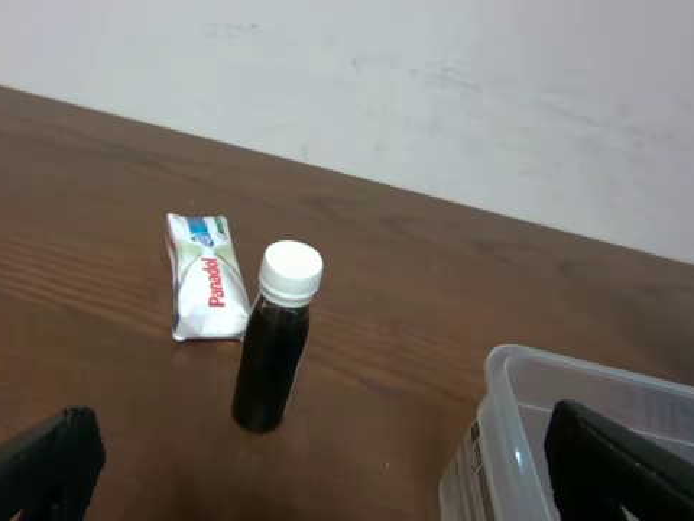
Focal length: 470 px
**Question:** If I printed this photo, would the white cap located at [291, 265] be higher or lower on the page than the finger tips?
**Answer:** In the photo, the white cap located at [291, 265] appears higher than the finger tips.

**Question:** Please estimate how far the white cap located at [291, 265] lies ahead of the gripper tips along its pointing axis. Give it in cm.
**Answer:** About 12.8 centimeters along the axis.

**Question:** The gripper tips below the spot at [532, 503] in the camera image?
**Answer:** No.

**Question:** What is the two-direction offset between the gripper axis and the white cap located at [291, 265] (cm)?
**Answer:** Move 1.0 centimeters left and 2.7 centimeters down.

